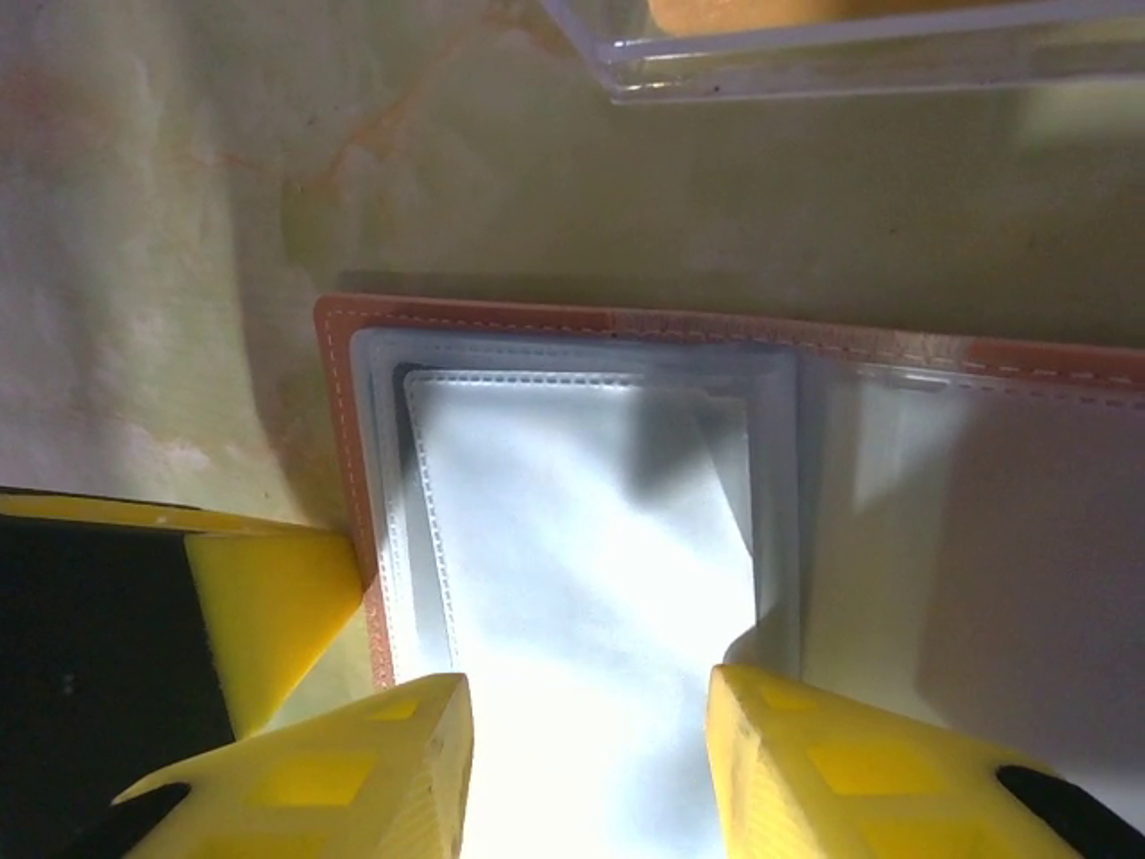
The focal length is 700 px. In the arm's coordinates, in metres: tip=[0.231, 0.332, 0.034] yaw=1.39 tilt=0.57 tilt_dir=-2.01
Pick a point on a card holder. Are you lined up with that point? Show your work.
Card holder: pixel (750, 324)
Going straight down, the gripper lands at: (653, 634)
Gap right in the image ≈ 0.013 m
Gap up in the image ≈ 0.048 m
Image right, in the arm's axes = (cos(yaw), sin(yaw)) = (cos(1.39), sin(1.39)) = (0.180, 0.984)
Image up, in the arm's axes = (-sin(yaw), cos(yaw)) = (-0.984, 0.180)
Move = gap right × image right + gap up × image up = 0.013 × (0.180, 0.984) + 0.048 × (-0.984, 0.180) = (-0.045, 0.021) m
Goal = tip + move = (0.231, 0.332) + (-0.045, 0.021) = (0.186, 0.353) m
Distance to move = √((-0.045)² + 0.021²) = 0.050 m
Lined up (within 0.02 m)? 0.050 ≥ 0.02, so no
